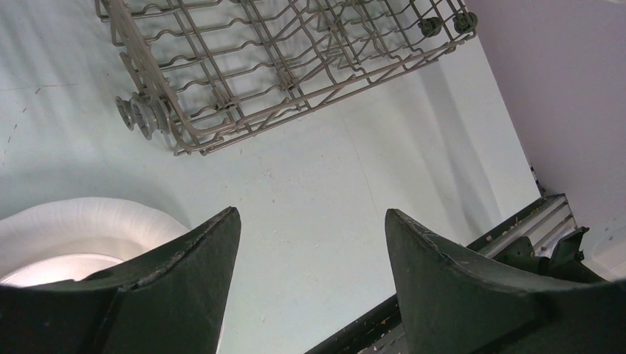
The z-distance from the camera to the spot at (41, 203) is 24.6 centimetres.
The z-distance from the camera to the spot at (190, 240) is 10.2 centimetres.
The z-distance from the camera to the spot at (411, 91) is 50.9 centimetres.
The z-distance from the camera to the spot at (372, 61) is 47.4 centimetres.
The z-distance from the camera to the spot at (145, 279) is 7.0 centimetres.
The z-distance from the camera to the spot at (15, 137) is 24.7 centimetres.
